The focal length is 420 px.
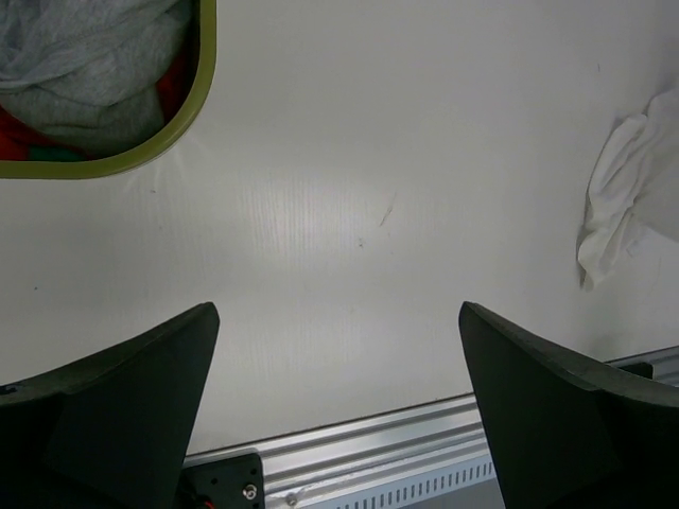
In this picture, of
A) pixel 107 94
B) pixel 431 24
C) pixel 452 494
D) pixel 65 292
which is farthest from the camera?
pixel 452 494

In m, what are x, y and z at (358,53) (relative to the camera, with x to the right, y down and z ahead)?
(0.017, -0.213, 0.425)

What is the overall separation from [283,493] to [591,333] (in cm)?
47.6

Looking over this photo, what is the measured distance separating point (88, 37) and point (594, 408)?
257 millimetres

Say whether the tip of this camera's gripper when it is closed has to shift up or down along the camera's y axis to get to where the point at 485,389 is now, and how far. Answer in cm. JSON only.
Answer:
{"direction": "down", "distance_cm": 2.1}

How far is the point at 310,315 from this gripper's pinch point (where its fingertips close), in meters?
0.30

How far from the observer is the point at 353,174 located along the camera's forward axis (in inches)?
17.35

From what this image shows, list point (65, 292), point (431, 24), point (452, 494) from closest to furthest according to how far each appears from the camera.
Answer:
point (65, 292) → point (431, 24) → point (452, 494)

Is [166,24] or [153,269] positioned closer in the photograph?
[166,24]

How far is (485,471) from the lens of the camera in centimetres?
56.1

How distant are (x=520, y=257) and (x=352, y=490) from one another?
1.163 feet

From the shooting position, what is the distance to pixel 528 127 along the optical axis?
1.680ft

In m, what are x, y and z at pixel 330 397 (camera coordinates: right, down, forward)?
(-0.013, 0.152, 0.466)

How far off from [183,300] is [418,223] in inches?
10.43

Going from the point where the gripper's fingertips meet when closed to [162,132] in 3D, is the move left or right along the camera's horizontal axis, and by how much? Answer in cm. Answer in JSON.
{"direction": "left", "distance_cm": 9.4}

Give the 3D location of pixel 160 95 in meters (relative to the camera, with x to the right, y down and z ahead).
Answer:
(-0.112, -0.102, 0.254)

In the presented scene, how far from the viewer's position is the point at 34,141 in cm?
26.2

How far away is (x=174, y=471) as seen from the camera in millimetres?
113

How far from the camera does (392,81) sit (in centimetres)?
44.2

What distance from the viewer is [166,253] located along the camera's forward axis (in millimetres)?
388

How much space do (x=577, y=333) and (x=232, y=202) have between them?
1.663 ft

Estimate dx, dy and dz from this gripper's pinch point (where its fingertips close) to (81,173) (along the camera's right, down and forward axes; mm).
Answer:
(-131, -62, 60)

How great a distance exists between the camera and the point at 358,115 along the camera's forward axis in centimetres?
43.4

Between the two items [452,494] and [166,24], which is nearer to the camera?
[166,24]

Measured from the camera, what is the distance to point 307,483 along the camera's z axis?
46.8cm

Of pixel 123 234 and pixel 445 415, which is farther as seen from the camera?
pixel 445 415

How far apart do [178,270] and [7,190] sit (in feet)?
0.49
